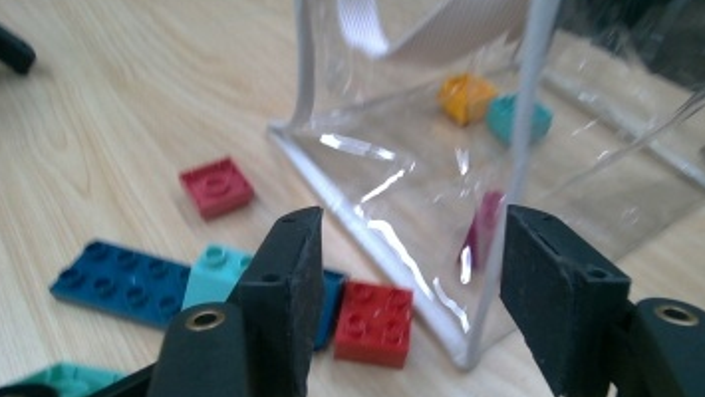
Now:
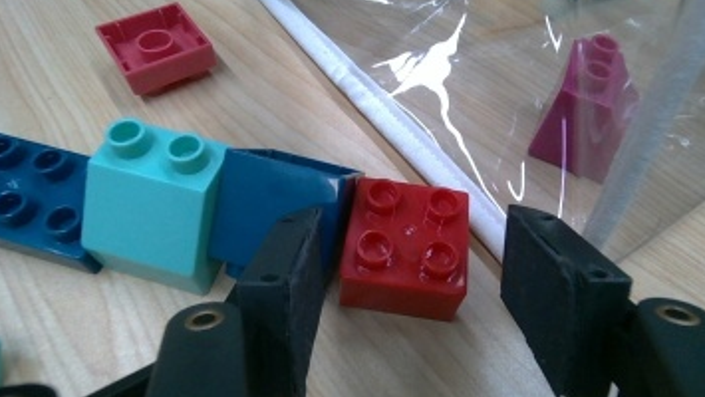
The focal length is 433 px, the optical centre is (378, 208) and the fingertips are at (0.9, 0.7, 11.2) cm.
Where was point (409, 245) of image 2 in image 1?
[376, 322]
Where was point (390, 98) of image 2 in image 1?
[367, 224]
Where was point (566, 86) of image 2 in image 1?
[474, 222]
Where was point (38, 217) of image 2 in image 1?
[150, 302]
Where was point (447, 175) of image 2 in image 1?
[402, 277]
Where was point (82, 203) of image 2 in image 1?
[183, 295]
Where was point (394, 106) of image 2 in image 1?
[369, 230]
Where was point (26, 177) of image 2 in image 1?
[139, 276]
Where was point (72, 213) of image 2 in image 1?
[173, 300]
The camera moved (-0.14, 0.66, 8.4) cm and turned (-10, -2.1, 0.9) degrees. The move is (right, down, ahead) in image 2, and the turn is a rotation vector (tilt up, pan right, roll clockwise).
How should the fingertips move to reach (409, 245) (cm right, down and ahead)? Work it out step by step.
In image 1: (376, 322)
Lens distortion: small
Without the rotation = (376, 322) rotated by (10, 2.1, -0.9) degrees = (393, 244)
Disparity in x = 393 − 409 = -16 px
Pixels from centre = 393 − 378 = 15 px
Depth = (focal length × move right − pixels from centre × move ahead) / disparity = (433 × (-0.14) − 15 × 8.4) / (-16) = (-60.62 − 126) / (-16) = -186.62 / (-16) = 11.7 cm
Right of the camera = (x − centre x) × depth / focal length = (409 − 378) × 11.7 / 433 = 0.8 cm
Down from the camera = (y − centre y) × depth / focal length = (245 − 208) × 11.7 / 433 = 1.0 cm
Offset = (right, down, depth) − fingertips = (0.8, 1.0, 11.7) − (0.9, 0.7, 11.2) = (-0.1, 0.3, 0.5) cm
Would the fingertips close on that exact spot? yes
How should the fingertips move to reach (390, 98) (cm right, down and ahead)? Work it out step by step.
In image 1: (367, 224)
Lens distortion: small
Without the rotation = (367, 224) rotated by (10, 2.1, -0.9) degrees = (383, 148)
Disparity in y = 148 − 98 = 50 px
Pixels from centre = 148 − 208 = -60 px
Depth = (focal length × move down − pixels from centre × move ahead) / disparity = (433 × 0.66 − (-60) × 8.4) / 50 = (285.78 − (-504)) / 50 = 789.78 / 50 = 15.8 cm
Right of the camera = (x − centre x) × depth / focal length = (390 − 378) × 15.8 / 433 = 0.4 cm
Down from the camera = (y − centre y) × depth / focal length = (98 − 208) × 15.8 / 433 = -4.0 cm
Offset = (right, down, depth) − fingertips = (0.4, -4.0, 15.8) − (0.9, 0.7, 11.2) = (-0.5, -4.7, 4.6) cm
Would the fingertips close on that exact spot? no
